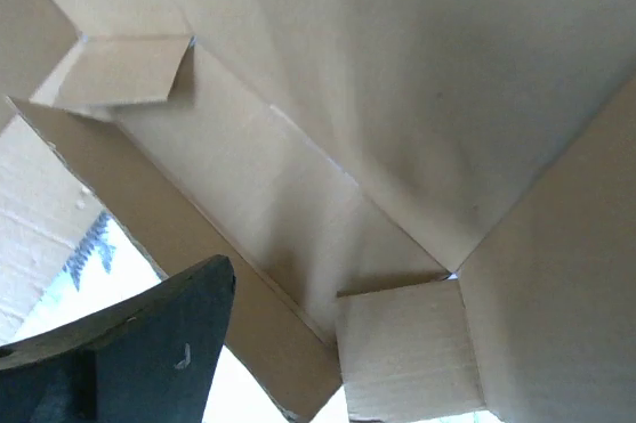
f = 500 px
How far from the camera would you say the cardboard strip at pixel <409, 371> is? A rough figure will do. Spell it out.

Seven inches

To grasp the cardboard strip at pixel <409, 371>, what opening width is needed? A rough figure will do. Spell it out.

Two inches

